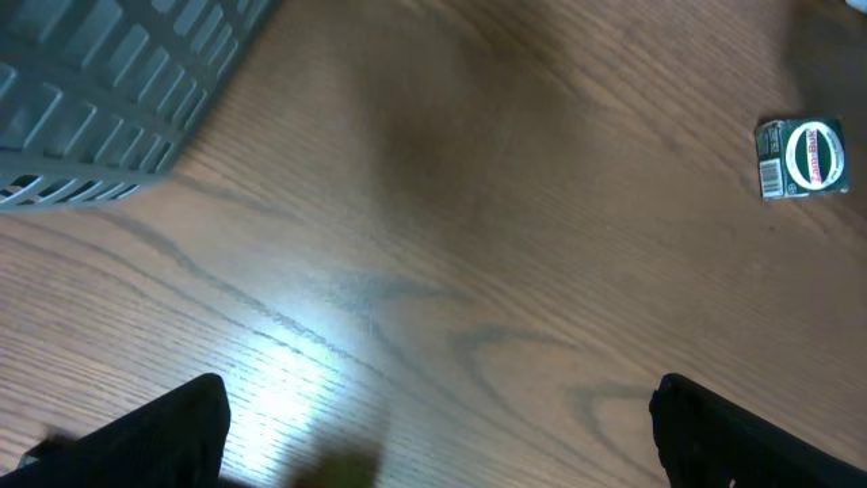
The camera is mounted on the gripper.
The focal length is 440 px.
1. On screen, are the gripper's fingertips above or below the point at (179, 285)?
The gripper's fingertips appear below the point at (179, 285) in the picture.
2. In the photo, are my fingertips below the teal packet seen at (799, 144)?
Yes.
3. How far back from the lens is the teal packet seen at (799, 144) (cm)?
I'd estimate 35.6 centimeters.
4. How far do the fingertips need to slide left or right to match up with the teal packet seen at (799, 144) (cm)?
Approximately 29.7 centimeters to the right.
